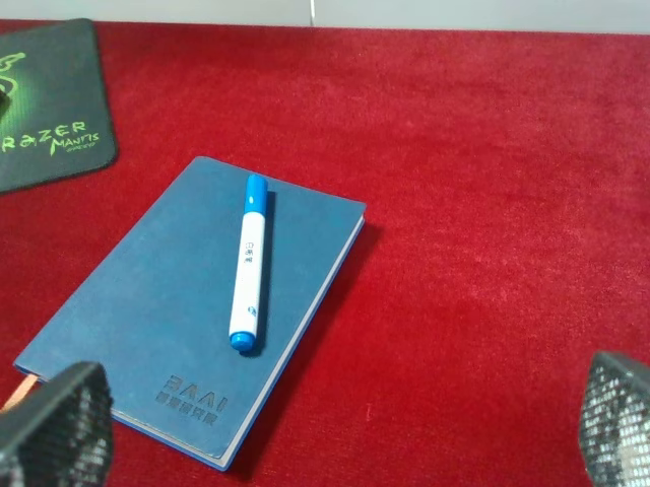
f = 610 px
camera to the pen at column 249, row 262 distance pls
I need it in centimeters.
It's about 41.0cm away.
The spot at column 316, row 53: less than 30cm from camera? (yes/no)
no
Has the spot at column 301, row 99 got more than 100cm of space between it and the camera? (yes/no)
no
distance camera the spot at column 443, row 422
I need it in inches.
That's 14.6in.
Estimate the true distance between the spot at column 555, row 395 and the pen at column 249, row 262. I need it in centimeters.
approx 21.1cm
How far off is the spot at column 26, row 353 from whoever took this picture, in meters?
0.395m.
